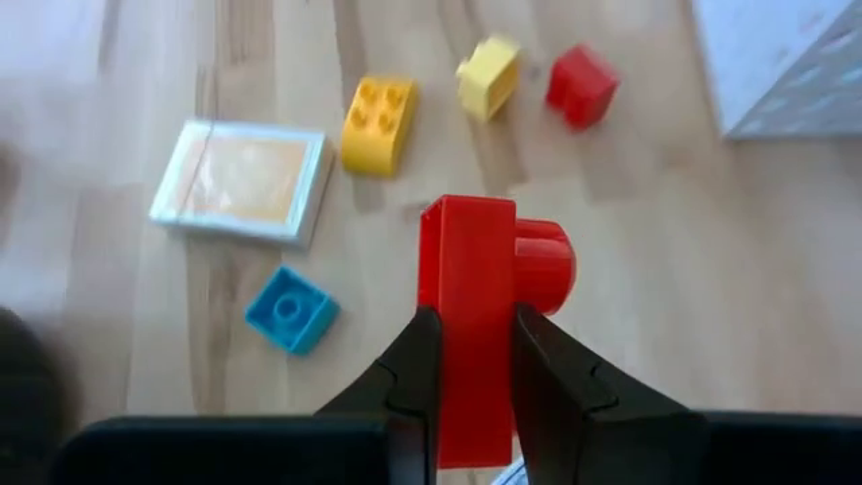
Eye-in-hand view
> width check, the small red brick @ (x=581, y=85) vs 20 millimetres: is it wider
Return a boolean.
true
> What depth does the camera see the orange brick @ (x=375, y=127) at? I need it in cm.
roughly 24.9 centimetres
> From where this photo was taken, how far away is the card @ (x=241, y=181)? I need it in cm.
roughly 24.6 centimetres
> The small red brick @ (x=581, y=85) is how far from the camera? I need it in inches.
roughly 9.1 inches
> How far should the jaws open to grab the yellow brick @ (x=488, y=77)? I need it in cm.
roughly 4.4 centimetres
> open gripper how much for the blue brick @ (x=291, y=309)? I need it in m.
roughly 0.039 metres
